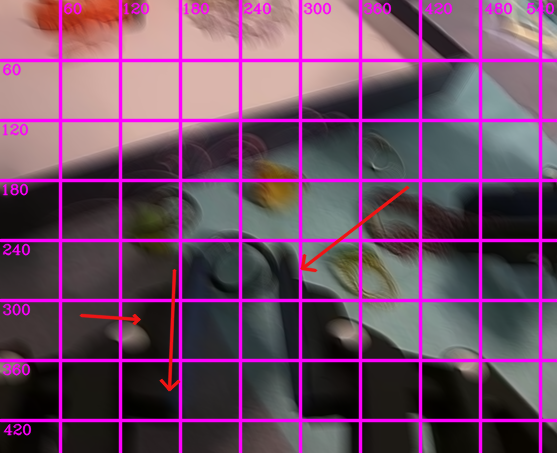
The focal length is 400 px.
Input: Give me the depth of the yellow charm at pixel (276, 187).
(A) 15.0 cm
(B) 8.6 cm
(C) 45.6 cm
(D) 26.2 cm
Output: (A) 15.0 cm
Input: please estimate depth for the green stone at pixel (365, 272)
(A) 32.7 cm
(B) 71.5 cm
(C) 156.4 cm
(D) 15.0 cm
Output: (D) 15.0 cm
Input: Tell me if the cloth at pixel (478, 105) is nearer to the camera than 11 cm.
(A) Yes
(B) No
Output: (B) No
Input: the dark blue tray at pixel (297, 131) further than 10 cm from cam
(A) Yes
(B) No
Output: (A) Yes
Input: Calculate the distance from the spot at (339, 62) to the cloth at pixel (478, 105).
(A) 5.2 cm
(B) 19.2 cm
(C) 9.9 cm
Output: (C) 9.9 cm
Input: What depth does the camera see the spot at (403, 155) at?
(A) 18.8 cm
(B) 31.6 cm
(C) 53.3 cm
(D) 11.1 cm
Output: (A) 18.8 cm
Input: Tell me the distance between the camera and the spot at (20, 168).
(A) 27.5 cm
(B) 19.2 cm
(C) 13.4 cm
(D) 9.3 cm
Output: (C) 13.4 cm
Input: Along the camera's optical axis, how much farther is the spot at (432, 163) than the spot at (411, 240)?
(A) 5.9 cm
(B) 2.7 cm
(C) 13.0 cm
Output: (B) 2.7 cm
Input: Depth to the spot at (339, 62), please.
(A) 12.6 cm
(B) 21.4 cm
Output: (B) 21.4 cm
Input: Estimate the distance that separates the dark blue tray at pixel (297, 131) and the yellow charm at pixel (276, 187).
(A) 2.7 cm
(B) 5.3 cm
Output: (A) 2.7 cm
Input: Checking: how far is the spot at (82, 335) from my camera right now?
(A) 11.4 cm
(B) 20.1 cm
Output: (A) 11.4 cm
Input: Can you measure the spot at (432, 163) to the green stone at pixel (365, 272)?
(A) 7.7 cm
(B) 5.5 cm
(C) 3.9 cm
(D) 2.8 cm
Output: (A) 7.7 cm
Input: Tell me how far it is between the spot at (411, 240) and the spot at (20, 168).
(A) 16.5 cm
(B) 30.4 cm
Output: (A) 16.5 cm
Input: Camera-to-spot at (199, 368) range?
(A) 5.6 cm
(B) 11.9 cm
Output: (B) 11.9 cm
